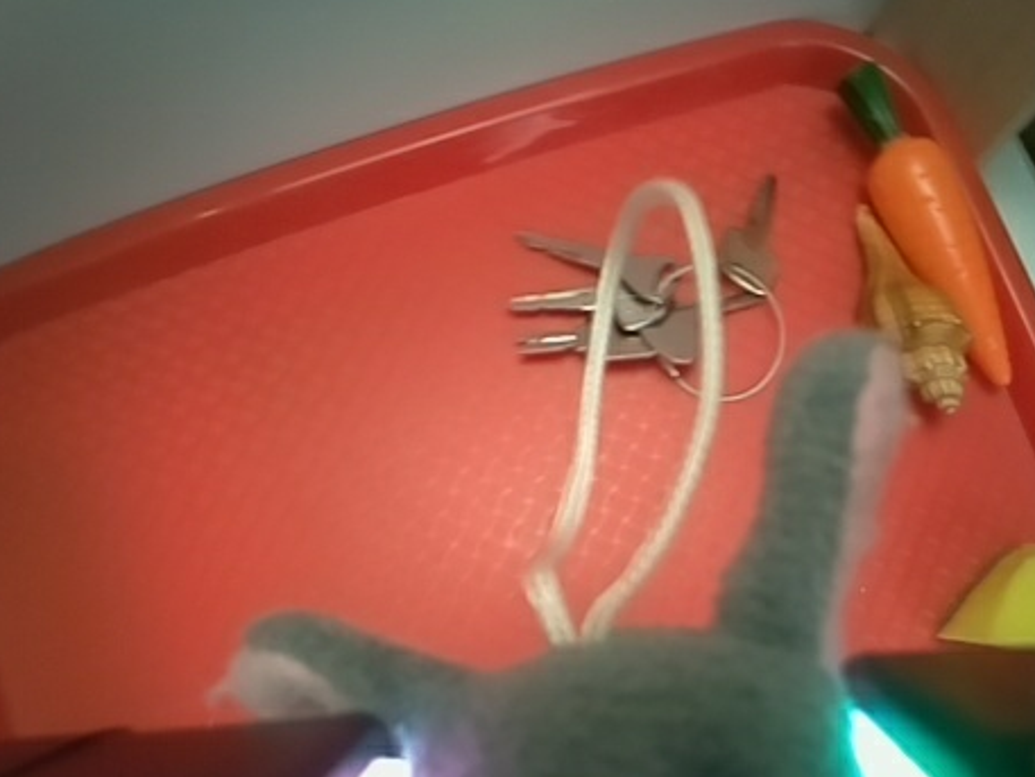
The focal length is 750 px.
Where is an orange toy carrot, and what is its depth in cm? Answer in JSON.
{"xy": [916, 186], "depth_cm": 26.1}
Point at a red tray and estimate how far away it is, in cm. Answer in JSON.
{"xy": [252, 399], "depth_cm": 26.2}
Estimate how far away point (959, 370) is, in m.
0.25
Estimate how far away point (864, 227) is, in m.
0.28
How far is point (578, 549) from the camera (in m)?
0.26
